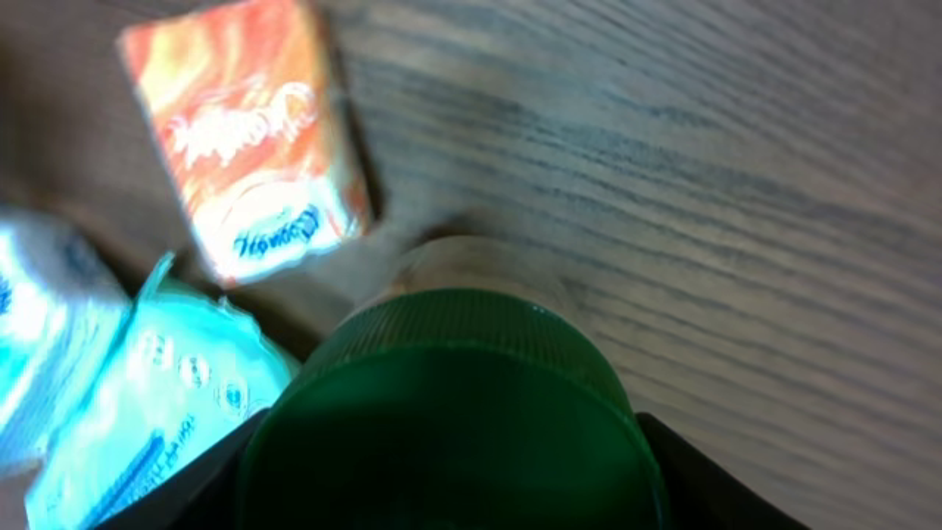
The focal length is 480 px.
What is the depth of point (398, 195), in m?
0.166
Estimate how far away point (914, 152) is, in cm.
15.8
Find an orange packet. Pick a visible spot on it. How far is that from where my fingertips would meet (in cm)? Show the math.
Where the fingertips would meet: pixel (465, 438), depth ≈ 9.5 cm
Orange packet: pixel (227, 64), depth ≈ 13.0 cm
Ahead = object depth - fingertip depth = 13.0 - 9.5 = 3.5 cm
Right of the fingertips ≈ -6.6 cm
Down from the fingertips ≈ -9.0 cm
Total distance = √(ahead² + right² + down²) = √(3.5² + (-6.6)² + (-9.0)²) = 11.7 cm
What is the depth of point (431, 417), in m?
0.065
